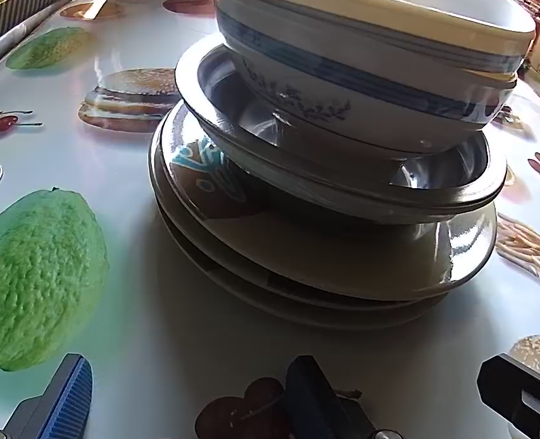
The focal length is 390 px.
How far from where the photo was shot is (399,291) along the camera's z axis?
0.116 meters

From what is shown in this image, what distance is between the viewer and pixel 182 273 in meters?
0.145

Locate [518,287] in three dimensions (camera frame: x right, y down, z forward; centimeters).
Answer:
(13.5, 3.0, 17.5)

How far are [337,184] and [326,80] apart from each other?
0.027 meters

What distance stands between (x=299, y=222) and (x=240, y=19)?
66 mm

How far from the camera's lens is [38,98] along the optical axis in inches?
8.58

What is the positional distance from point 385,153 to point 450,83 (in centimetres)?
3.3

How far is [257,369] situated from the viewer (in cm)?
12.4

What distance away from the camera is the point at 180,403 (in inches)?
4.36

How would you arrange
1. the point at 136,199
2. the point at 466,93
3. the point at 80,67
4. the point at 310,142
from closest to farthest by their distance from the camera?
the point at 466,93, the point at 310,142, the point at 136,199, the point at 80,67

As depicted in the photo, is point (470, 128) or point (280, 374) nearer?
point (470, 128)

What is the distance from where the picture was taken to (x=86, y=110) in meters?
0.213

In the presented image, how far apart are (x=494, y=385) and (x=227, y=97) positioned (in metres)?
0.150

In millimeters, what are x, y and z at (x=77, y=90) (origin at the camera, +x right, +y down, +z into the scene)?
(-124, -91, 229)

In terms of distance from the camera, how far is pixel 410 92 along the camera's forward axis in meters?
0.091

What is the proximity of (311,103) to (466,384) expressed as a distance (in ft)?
0.395

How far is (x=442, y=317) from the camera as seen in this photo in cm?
15.3

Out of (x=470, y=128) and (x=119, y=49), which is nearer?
(x=470, y=128)

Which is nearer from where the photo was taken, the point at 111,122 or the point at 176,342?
the point at 176,342

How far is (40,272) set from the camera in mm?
133

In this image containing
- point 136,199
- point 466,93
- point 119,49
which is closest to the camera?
point 466,93

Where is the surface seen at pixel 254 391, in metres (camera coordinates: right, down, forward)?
(-0.004, 0.056, 0.118)

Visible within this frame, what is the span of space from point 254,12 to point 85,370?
11.4 centimetres
